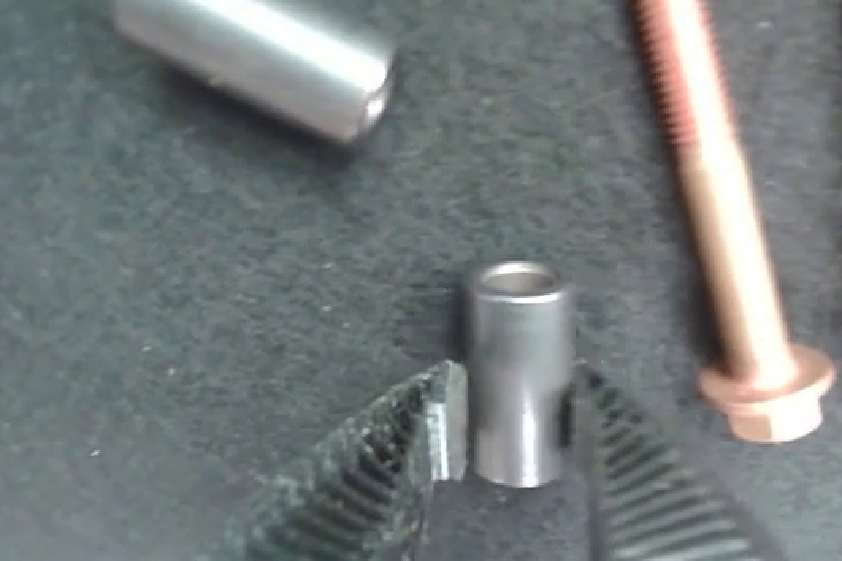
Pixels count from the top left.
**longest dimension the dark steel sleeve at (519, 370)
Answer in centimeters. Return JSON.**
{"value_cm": 4}

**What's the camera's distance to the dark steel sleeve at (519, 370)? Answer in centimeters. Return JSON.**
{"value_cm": 12}

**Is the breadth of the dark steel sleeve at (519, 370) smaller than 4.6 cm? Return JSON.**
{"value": true}

